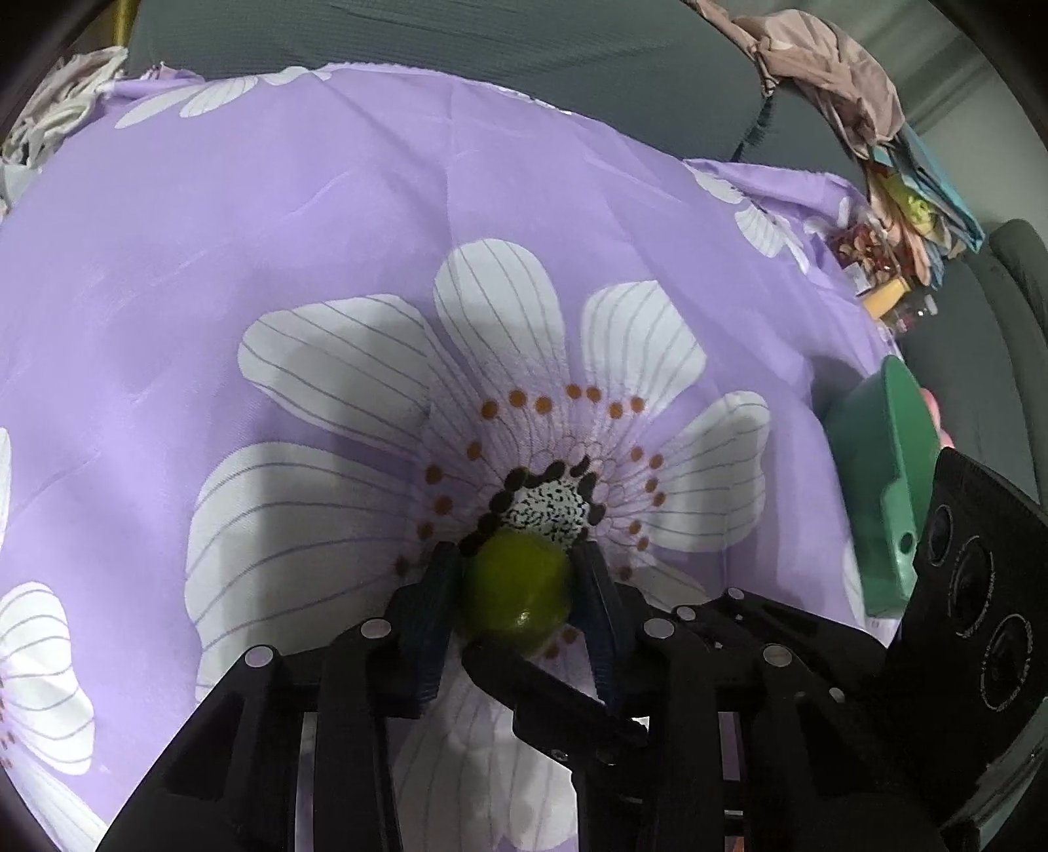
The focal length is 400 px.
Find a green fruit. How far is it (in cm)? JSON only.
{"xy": [518, 580], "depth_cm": 10.6}
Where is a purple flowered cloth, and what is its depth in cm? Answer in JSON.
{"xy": [314, 326], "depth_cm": 11.5}
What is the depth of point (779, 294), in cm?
28.9
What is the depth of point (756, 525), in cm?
17.8
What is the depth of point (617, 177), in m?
0.253
